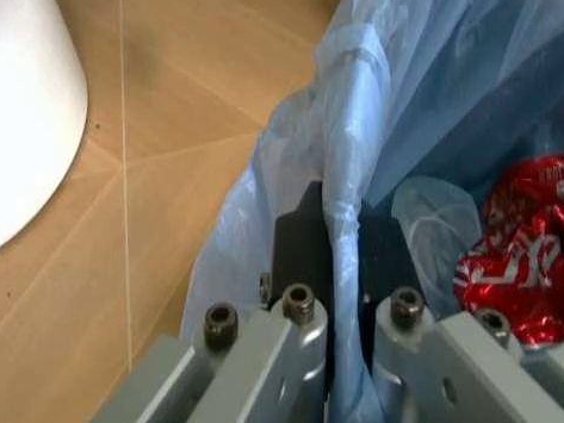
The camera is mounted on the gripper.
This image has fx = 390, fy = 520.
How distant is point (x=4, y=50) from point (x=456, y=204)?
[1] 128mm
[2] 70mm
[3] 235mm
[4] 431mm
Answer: 4
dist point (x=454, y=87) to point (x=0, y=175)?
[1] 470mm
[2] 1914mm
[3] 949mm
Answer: 1
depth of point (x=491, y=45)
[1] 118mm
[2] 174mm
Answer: 2
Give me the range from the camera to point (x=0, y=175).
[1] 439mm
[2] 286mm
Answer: 1
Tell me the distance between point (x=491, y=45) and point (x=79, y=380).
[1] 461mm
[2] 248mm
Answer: 1
